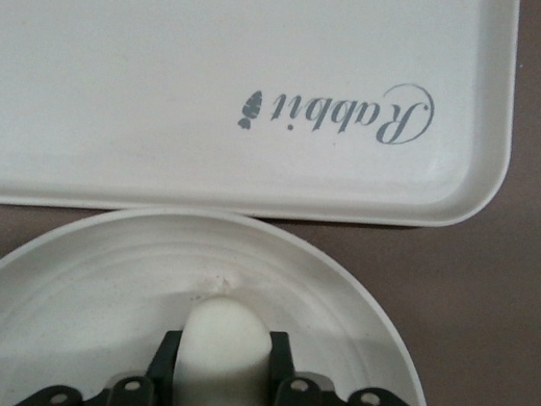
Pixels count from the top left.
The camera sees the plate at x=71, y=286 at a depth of 15.3 centimeters.
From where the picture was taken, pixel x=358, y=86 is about 18.0 centimeters away.
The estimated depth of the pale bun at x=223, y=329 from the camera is 13.7 centimeters.
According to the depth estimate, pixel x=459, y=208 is 18.4 centimeters from the camera.
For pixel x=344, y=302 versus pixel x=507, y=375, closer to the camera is pixel x=344, y=302.
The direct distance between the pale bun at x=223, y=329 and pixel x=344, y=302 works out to 5.3 centimeters.
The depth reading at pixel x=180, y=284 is 16.1 centimeters.
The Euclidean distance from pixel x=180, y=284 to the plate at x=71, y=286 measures 4.2 centimeters.
